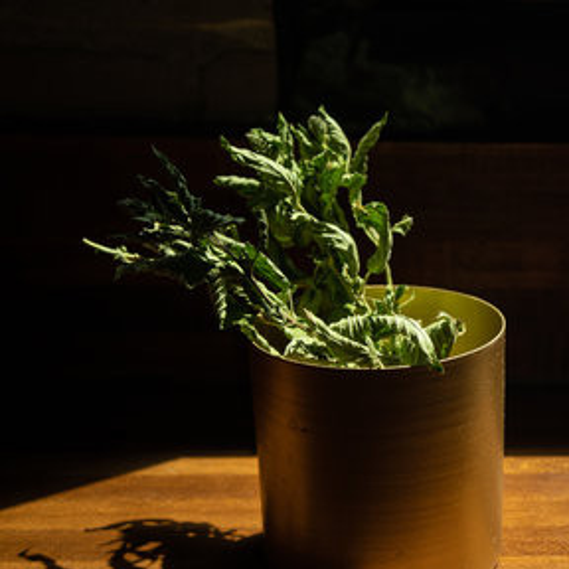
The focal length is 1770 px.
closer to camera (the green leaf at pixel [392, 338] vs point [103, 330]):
green leaf at pixel [392, 338]
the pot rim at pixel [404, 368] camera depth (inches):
33
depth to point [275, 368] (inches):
33
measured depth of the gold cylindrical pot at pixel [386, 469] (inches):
33
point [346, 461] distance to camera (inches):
33
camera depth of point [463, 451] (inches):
34
